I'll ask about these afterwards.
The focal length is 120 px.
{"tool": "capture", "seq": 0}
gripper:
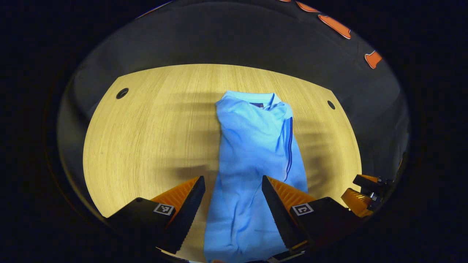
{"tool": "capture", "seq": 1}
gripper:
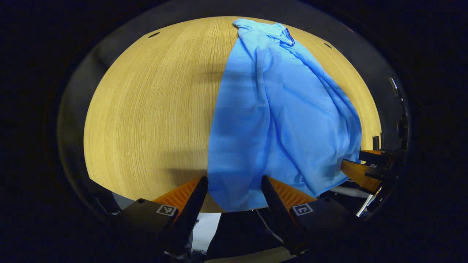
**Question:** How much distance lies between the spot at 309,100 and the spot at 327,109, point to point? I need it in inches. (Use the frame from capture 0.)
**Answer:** ~4.0 inches

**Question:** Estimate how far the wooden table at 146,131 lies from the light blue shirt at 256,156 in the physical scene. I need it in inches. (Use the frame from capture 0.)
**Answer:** ~10.0 inches

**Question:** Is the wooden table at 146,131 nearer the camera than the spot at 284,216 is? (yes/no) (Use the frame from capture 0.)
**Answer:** no

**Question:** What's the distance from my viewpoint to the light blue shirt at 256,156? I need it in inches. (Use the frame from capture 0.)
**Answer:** ~8.9 inches

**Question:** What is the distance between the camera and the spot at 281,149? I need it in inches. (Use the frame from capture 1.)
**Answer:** ~6.0 inches

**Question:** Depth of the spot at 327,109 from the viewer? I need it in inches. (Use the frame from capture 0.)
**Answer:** ~14.1 inches

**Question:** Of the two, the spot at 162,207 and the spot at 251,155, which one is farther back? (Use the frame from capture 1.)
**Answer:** the spot at 251,155

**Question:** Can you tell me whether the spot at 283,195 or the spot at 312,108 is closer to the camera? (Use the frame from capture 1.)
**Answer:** the spot at 283,195

